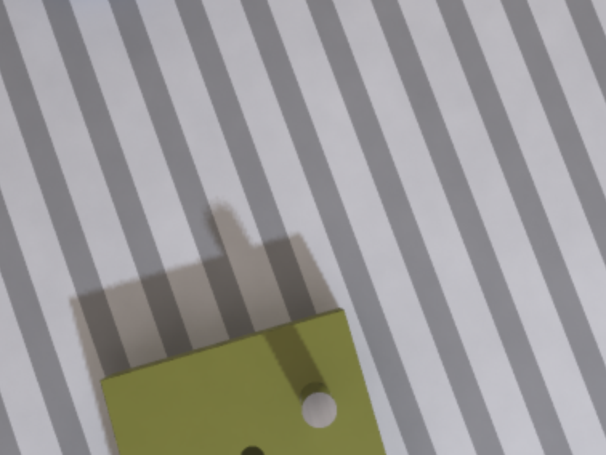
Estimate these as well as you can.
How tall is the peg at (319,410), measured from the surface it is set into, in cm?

3.5 cm.

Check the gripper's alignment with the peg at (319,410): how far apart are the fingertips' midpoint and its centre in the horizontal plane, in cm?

1.3 cm.

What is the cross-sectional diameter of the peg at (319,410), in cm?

1.7 cm.

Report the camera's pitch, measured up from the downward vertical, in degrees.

5°.

